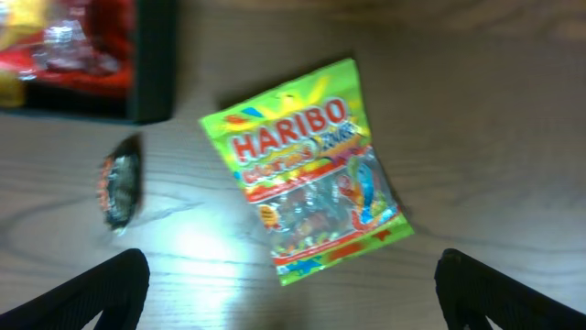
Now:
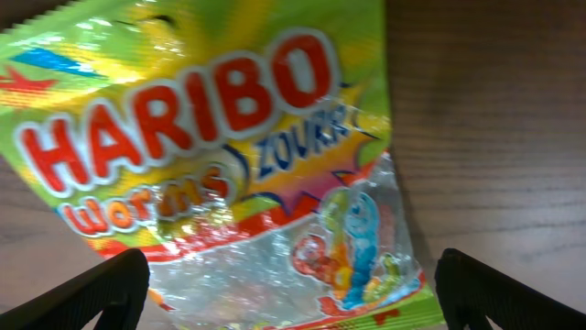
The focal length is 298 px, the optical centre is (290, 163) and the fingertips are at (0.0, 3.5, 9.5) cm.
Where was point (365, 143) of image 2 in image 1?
[361, 139]
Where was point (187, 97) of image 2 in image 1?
[295, 122]
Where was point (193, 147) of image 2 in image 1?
[299, 139]
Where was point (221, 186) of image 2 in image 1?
[309, 153]
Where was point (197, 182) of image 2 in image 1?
[301, 152]
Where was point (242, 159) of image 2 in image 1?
[316, 143]
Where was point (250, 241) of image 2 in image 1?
[320, 178]
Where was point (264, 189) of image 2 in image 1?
[325, 155]
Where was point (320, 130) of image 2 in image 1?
[343, 132]
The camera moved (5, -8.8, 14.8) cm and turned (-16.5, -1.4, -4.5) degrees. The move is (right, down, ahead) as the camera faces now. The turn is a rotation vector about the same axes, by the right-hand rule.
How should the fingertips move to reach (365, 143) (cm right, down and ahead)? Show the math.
Same point in image 1: (361, 139)
Lens distortion: small
Corrected for the turn = (361, 139) rotated by (16.5, 1.4, 4.5) degrees = (379, 54)
Shift in y = 54 − 143 = -89 px
Pixels from centre = 54 − 163 = -109 px
Depth = (focal length × move down − pixels from centre × move ahead) ÷ shift = (298 × (-8.8) − (-109) × 14.8) ÷ (-89) = (-2622.4 − (-1613.2)) ÷ (-89) = -1009.2 ÷ (-89) = 11.3 cm
Right of the camera = (x − centre x) × depth ÷ focal length = (365 − 290) × 11.3 ÷ 298 = 2.8 cm
Down from the camera = (y − centre y) × depth ÷ focal length = (143 − 163) × 11.3 ÷ 298 = -0.8 cm
From the fingertips = (right, down, depth) − fingertips = (2.8, -0.8, 11.3) − (0.0, 3.5, 9.5) = (2.8, -4.3, 1.8) cm
Between the fingers? no
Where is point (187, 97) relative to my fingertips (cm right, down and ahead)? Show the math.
Same point in image 1: (295, 122)
Lens distortion: small
Corrected for the turn = (295, 122) rotated by (16.5, 1.4, 4.5) degrees = (310, 29)
Shift in x = 310 − 187 = 123 px
Pixels from centre = 310 − 290 = 20 px
Depth = (focal length × move right − pixels from centre × move ahead) ÷ shift = (298 × 5 − 20 × 14.8) ÷ 123 = (1490 − 296) ÷ 123 = 1194 ÷ 123 = 9.7 cm
Right of the camera = (x − centre x) × depth ÷ focal length = (187 − 290) × 9.7 ÷ 298 = -3.4 cm
Down from the camera = (y − centre y) × depth ÷ focal length = (97 − 163) × 9.7 ÷ 298 = -2.1 cm
From the fingertips = (right, down, depth) − fingertips = (-3.4, -2.1, 9.7) − (0.0, 3.5, 9.5) = (-3.4, -5.6, 0.2) cm
Between the fingers? no
